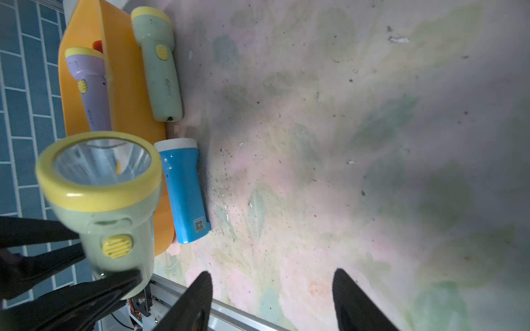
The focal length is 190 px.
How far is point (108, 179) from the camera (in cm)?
9.7
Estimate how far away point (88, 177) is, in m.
0.096
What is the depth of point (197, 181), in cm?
23.4
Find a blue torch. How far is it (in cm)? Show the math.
Pixel: (183, 195)
Edge pixels: (174, 138), (198, 239)
Apparent size = sqrt((198 - 174)^2 + (239 - 138)^2) = 104 px
Physical size: about 11.5 cm
Distance from the camera = focal length * physical size / apparent size = 190 * 11.5 / 104 = 21.0 cm
